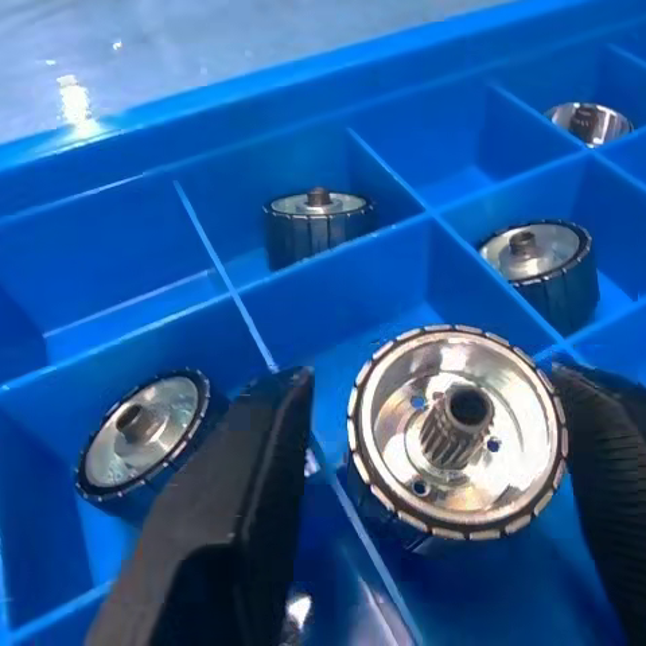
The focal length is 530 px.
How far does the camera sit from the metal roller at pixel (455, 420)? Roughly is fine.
about 9 cm
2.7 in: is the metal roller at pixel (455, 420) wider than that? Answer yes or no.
no
